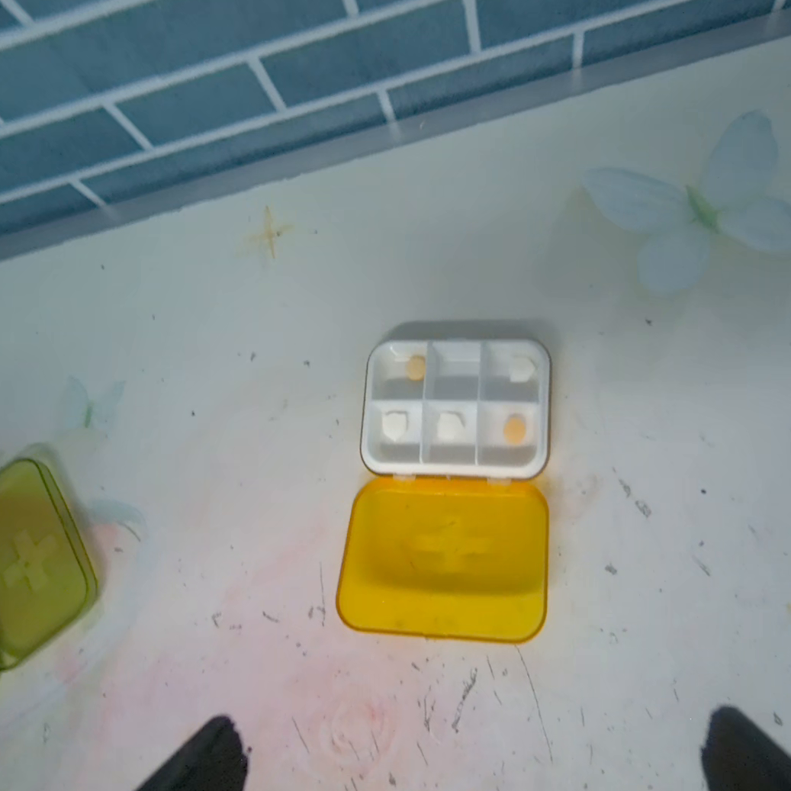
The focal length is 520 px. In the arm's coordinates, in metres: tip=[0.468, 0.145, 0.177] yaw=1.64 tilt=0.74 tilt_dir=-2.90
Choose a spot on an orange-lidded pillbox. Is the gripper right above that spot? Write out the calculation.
Orange-lidded pillbox: at (449, 480)
Where the gripper would land: (512, 646)
Error right in the image ≈ -0.032 m
Error up in the image ≈ 0.074 m
Image right, in the arm's axes = (cos(yaw), sin(yaw)) = (cos(1.64), sin(1.64)) = (-0.069, 0.998)
Image up, in the arm's axes = (-sin(yaw), cos(yaw)) = (-0.998, -0.069)
Move = error right × image right + error up × image up = -0.032 × (-0.069, 0.998) + 0.074 × (-0.998, -0.069) = (-0.072, -0.037) m
Goal = tip + move = (0.468, 0.145) + (-0.072, -0.037) = (0.396, 0.108) m
Distance to move = √((-0.072)² + (-0.037)²) = 0.081 m
Lined up (within 0.02 m)? 0.081 ≥ 0.02, so no
